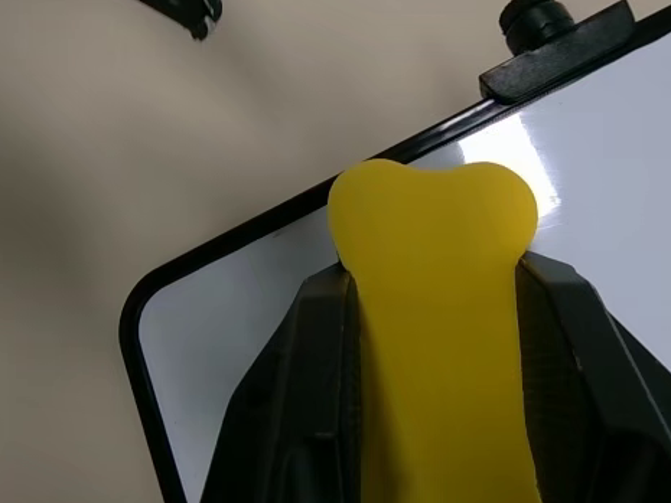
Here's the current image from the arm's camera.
### How much distance separates the camera from point 658,82? Round it.
0.10 m.

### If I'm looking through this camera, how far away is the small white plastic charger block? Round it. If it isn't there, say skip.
skip

### How far back from the lens is the small black knob? Round it. If it isn't there, say skip.
0.11 m.

### Camera-to-point 621,265 range? Round it.
0.10 m.

